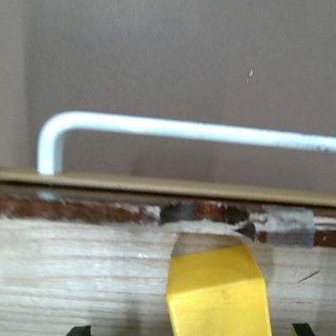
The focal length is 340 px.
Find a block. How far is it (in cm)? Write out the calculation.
Location: (220, 308)
Edges: (169, 319), (268, 299)
Size in pixels = sqrt((268 - 169)^2 + (319 - 299)^2) = 101 px
Real size ≈ 4.9 cm
Depth = focal length * real size / size in pixels = 340 * 4.9 / 101 = 16.5 cm
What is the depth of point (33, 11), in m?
0.272
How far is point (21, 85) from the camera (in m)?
0.286
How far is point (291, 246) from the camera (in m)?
0.142
